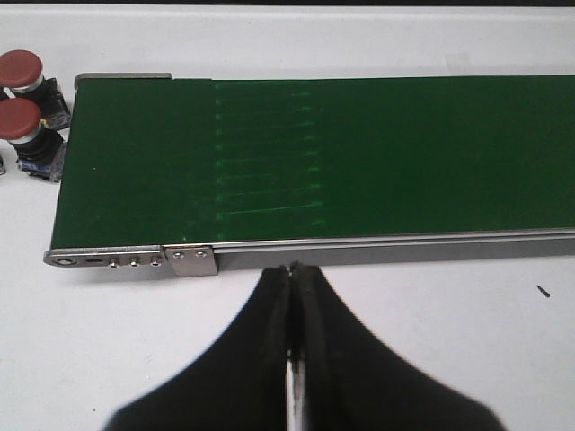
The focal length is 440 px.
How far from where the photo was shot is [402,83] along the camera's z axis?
0.390 metres

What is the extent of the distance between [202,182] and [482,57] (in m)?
0.363

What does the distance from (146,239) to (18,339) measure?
136 millimetres

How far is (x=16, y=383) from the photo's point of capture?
12.82 inches

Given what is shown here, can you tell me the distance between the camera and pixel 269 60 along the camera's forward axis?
0.480m

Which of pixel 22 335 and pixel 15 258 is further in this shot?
pixel 15 258

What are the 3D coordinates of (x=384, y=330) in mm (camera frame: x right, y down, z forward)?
(79, 111, 364)

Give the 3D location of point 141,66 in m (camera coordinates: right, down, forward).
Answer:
(-0.153, -0.134, 0.462)

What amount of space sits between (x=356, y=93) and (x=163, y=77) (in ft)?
0.539

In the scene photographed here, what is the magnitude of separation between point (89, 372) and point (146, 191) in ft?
0.468

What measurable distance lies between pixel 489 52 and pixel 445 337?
33.1cm

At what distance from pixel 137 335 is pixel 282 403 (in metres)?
0.298

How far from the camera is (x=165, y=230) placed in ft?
1.032

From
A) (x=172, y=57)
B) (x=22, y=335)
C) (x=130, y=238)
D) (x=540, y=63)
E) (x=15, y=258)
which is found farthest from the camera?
(x=540, y=63)

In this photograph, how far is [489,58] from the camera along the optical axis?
50.5cm

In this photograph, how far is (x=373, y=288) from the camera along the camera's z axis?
379mm

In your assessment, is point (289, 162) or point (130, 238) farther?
point (289, 162)

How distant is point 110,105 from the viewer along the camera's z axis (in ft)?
1.172

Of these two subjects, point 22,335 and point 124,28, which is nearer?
point 22,335

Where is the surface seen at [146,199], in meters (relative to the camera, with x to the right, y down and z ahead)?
(-0.104, 0.003, 0.324)

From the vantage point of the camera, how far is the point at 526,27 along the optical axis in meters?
0.531

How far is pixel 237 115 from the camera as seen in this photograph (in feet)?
1.191

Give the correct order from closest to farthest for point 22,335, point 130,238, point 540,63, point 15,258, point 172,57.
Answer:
point 130,238 → point 22,335 → point 15,258 → point 172,57 → point 540,63
